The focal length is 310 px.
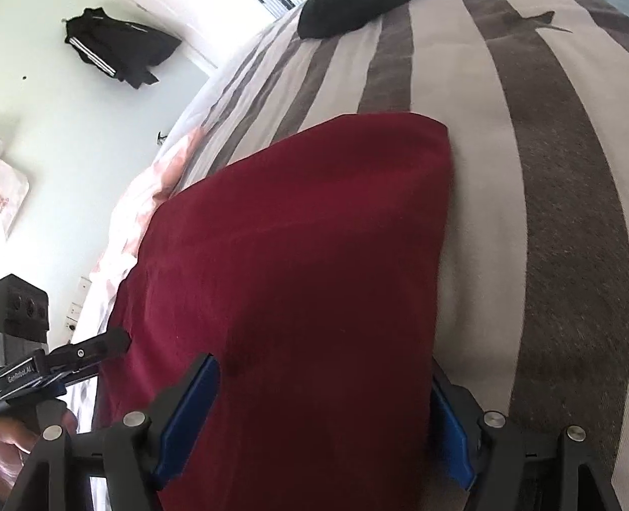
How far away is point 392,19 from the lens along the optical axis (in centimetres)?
26.5

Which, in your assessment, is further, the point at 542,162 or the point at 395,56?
the point at 395,56

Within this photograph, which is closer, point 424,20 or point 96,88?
point 424,20

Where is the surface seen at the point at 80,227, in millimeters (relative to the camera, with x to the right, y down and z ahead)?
(-1380, -190, 1449)

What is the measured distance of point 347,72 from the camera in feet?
0.82

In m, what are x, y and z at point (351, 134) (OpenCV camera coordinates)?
(0.019, -0.063, 0.153)

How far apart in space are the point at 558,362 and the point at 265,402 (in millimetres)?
107

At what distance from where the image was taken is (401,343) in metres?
0.10

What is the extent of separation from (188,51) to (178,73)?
22.7cm

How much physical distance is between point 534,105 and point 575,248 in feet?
0.27

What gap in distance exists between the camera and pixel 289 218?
14.9 centimetres

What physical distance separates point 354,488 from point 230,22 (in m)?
2.50

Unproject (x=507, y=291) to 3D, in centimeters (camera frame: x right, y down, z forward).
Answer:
(6.7, 1.1, 9.2)

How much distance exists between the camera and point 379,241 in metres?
0.12

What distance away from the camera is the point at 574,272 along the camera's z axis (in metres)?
0.08

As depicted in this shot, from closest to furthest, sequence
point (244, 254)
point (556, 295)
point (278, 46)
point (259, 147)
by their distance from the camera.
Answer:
point (556, 295), point (244, 254), point (259, 147), point (278, 46)

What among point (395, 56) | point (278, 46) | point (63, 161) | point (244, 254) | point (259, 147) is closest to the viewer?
point (244, 254)

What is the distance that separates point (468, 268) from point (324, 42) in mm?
386

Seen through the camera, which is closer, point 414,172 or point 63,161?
point 414,172

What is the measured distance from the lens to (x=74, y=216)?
1.42 metres

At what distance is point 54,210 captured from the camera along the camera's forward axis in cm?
131.6

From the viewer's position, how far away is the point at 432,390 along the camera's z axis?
86 mm
